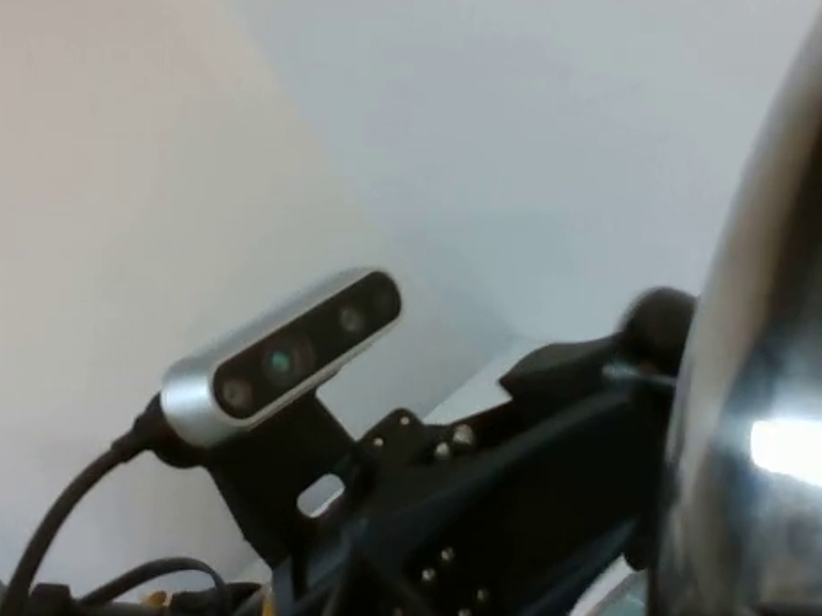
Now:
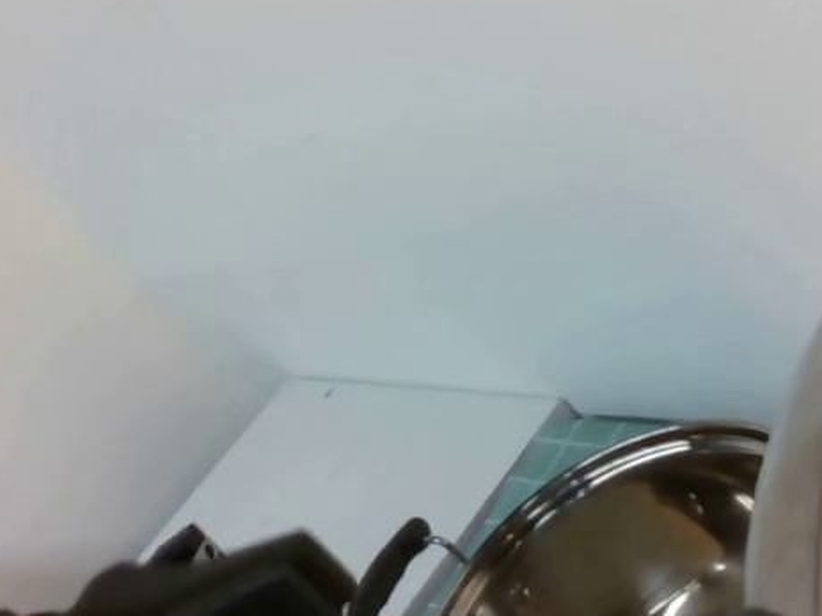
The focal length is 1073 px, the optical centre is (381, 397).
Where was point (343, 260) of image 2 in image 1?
[616, 215]
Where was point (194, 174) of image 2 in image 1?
[479, 115]
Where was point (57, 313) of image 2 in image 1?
[304, 240]
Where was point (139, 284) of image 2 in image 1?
[382, 225]
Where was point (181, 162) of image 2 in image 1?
[469, 101]
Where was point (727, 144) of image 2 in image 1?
out of view
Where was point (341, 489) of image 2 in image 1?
hidden
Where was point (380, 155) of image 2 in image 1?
[696, 106]
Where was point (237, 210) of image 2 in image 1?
[513, 155]
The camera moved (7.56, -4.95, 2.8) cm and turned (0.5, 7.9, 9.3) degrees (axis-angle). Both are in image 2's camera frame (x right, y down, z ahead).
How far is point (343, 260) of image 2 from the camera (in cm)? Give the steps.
In image 1: (616, 215)
Lens distortion: small
Corrected for the turn = (616, 215) rotated by (-0.5, -7.9, -9.3) degrees = (434, 205)
Disparity in x = 434 − 343 = 91 px
Pixels from centre = 434 − 381 = 53 px
Depth = (focal length × move right − pixels from centre × move ahead) ÷ disparity = (1073 × 7.56 − 53 × 2.8) ÷ 91 = (8111.88 − 148.4) ÷ 91 = 7963.48 ÷ 91 = 87.5 cm
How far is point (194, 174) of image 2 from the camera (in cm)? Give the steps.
In image 1: (479, 115)
Lens distortion: small
Corrected for the turn = (479, 115) rotated by (-0.5, -7.9, -9.3) degrees = (285, 125)
Disparity in x = 285 − 194 = 91 px
Pixels from centre = 285 − 381 = -96 px
Depth = (focal length × move right − pixels from centre × move ahead) ÷ disparity = (1073 × 7.56 − (-96) × 2.8) ÷ 91 = (8111.88 − (-268.8)) ÷ 91 = 8380.68 ÷ 91 = 92.1 cm
